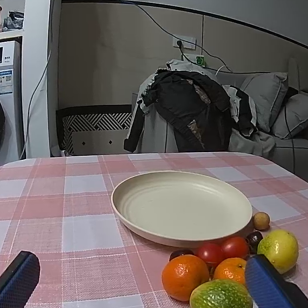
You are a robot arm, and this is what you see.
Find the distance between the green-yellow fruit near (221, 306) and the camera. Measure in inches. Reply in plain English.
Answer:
Along the camera's viewing axis, the green-yellow fruit near (221, 306) is 5.8 inches out.
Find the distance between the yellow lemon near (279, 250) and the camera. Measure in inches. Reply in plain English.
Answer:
Along the camera's viewing axis, the yellow lemon near (279, 250) is 8.4 inches out.
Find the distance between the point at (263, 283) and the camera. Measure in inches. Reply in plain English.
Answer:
Along the camera's viewing axis, the point at (263, 283) is 3.3 inches out.
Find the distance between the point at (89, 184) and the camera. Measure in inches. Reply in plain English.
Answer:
Along the camera's viewing axis, the point at (89, 184) is 16.7 inches out.
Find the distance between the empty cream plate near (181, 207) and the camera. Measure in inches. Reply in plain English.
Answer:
Along the camera's viewing axis, the empty cream plate near (181, 207) is 14.1 inches out.
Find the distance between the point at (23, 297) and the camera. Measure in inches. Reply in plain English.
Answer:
Along the camera's viewing axis, the point at (23, 297) is 3.2 inches out.
